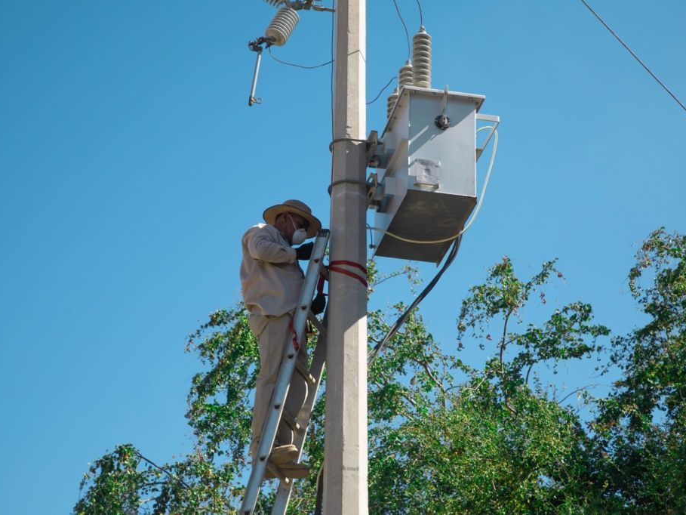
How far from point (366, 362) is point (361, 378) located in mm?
220

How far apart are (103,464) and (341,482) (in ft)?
57.6

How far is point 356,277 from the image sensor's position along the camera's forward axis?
29.9 feet

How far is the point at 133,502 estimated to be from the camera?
2494 centimetres

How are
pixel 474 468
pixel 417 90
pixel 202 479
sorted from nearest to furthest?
pixel 417 90, pixel 474 468, pixel 202 479

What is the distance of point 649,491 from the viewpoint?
848 inches

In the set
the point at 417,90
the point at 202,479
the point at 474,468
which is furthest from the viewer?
the point at 202,479

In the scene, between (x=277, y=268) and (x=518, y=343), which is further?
(x=518, y=343)

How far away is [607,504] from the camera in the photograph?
74.4 ft

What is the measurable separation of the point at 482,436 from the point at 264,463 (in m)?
12.0

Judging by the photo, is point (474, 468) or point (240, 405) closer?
point (474, 468)

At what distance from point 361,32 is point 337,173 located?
1.01 m

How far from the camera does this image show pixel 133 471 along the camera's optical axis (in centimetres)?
2526

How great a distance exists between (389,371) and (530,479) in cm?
454

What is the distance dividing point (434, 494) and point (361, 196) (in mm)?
11663

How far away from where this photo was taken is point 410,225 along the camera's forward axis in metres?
9.66

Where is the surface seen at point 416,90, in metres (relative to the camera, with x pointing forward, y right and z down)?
(9.54, 0.37, -0.83)

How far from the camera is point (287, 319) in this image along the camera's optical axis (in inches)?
384

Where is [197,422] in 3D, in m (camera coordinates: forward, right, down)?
(26.06, -1.97, 2.23)

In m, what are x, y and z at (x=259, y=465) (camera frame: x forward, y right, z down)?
(8.74, -0.38, 0.94)

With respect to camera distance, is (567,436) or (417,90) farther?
(567,436)

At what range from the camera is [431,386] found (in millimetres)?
25135

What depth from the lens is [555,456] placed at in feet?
71.1
